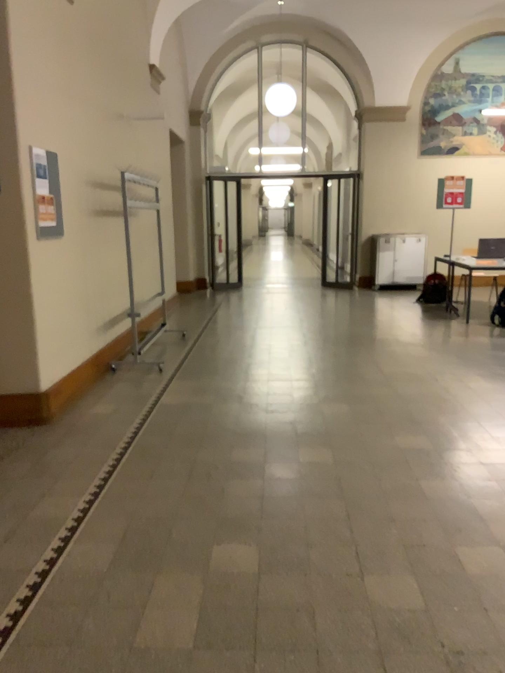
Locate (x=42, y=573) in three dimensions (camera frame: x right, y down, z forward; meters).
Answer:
(-0.81, 0.95, 2.19)

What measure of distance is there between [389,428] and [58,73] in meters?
3.38

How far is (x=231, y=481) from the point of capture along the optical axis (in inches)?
116

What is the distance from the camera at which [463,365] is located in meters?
4.97

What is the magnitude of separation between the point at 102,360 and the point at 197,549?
286 centimetres

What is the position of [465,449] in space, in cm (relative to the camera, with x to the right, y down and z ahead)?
(125, 70, 328)

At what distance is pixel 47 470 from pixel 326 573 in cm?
170

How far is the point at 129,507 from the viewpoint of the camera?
106 inches

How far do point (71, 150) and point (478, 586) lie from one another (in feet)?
12.7

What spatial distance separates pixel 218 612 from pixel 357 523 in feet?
2.69

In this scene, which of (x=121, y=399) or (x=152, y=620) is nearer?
(x=152, y=620)

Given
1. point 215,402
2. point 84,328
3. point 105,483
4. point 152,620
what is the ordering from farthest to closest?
point 84,328
point 215,402
point 105,483
point 152,620

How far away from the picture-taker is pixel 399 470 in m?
3.04

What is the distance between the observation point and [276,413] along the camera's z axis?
396 cm

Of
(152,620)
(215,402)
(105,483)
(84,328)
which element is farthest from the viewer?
(84,328)

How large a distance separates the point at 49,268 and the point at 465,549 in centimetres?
310

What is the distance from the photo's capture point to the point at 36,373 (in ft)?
12.3

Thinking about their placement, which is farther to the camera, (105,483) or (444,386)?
(444,386)

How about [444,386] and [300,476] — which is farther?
[444,386]

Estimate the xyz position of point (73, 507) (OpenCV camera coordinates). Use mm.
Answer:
(-847, 850, 2686)

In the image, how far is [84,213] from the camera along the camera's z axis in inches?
179

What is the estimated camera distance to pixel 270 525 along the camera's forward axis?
8.25ft

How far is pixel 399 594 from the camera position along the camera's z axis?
204 centimetres
